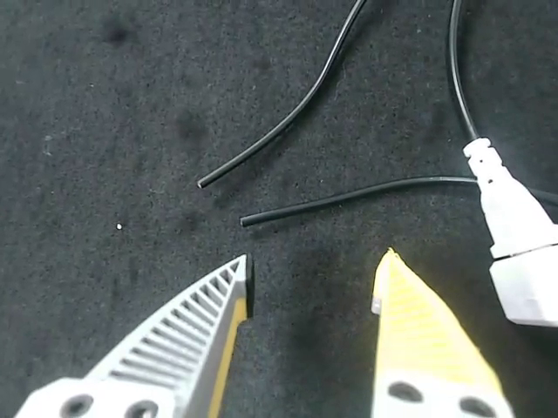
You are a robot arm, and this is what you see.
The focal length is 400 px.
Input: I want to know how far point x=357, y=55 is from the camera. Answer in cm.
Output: 16.6 centimetres
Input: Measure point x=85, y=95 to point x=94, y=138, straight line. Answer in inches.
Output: 0.9 inches
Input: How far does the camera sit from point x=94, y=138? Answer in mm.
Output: 177 millimetres
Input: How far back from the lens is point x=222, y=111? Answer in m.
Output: 0.170 metres
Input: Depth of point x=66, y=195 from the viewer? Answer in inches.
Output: 6.8 inches
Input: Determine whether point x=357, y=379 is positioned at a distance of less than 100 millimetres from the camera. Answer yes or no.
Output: no
